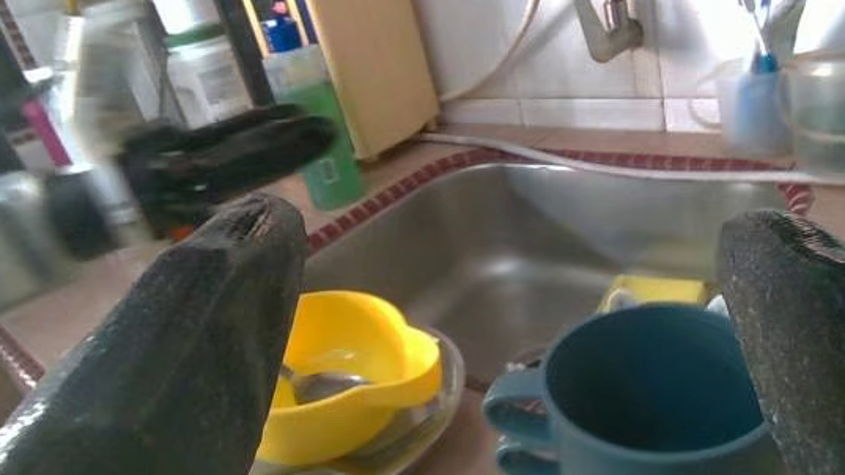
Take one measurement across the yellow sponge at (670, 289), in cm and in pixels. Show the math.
Physical size ≈ 9.9 cm
Endpoints: (607, 293), (707, 287)
Size in the image = √((707 - 607)² + (293 - 287)²) = 100 px
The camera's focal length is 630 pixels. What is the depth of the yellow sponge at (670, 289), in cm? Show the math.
Depth = focal length · physical size / size in the image = 630 · 9.9 / 100 = 62.4 cm
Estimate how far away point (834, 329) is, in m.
0.069
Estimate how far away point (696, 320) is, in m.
0.246
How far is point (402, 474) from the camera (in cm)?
30.0
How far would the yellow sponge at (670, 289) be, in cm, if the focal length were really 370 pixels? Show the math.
Depth = focal length · physical size / size in the image = 370 · 9.9 / 100 = 36.6 cm
